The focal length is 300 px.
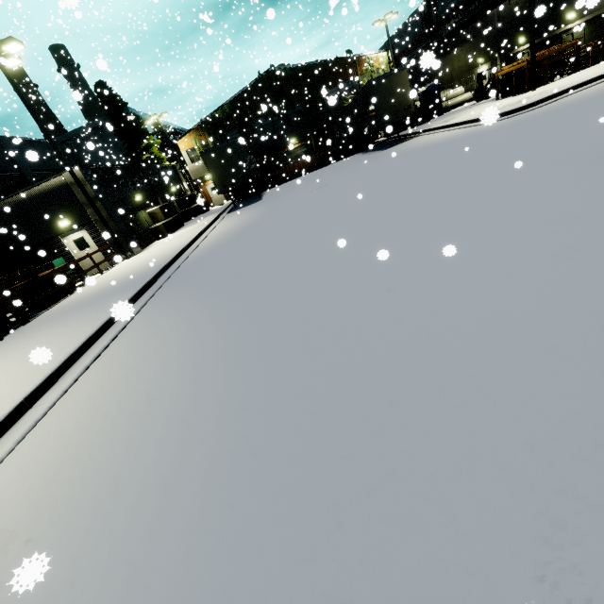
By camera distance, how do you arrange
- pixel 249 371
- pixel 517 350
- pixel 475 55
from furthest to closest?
1. pixel 475 55
2. pixel 249 371
3. pixel 517 350

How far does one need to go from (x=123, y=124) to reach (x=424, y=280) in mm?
37460

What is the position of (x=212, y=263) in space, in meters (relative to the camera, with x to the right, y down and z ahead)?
(-2.77, -1.19, 9.37)

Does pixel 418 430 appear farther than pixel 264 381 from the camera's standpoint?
No

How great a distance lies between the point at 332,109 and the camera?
3291cm

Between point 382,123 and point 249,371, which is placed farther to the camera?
point 382,123

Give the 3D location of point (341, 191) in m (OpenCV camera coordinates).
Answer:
(1.63, -4.63, 12.60)

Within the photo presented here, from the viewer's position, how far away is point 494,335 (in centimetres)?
267

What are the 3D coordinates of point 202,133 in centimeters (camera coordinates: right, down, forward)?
(-1086, -1837, 3294)

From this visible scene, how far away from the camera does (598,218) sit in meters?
3.70

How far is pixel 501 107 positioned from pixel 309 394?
783 inches

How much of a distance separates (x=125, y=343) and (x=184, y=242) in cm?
957

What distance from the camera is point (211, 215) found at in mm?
22453

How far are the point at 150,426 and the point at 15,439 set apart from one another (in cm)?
230

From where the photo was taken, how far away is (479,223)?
4852 millimetres

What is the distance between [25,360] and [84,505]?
5638mm

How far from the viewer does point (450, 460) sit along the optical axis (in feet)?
6.27

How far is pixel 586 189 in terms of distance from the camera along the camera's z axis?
4535 millimetres

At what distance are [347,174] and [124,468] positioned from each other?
17.0m

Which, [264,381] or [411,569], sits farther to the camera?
[264,381]

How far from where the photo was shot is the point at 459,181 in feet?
24.2

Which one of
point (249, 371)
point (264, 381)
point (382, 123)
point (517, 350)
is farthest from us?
point (382, 123)

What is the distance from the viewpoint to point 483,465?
71.6 inches
